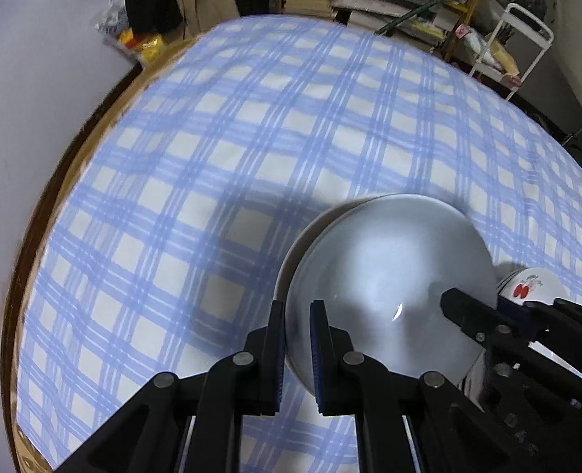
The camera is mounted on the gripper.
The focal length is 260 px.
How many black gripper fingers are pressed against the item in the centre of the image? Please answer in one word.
Two
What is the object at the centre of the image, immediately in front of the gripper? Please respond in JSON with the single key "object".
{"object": "white bowl"}
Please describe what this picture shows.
A black robotic gripper is positioned at a pair of nested, light-coloured bowls on a table covered with a blue and white checked cloth, with further dishes partly visible at the right.
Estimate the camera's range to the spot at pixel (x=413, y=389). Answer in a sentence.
In camera coordinates, the spot at pixel (x=413, y=389) has a depth of 2.4 in.
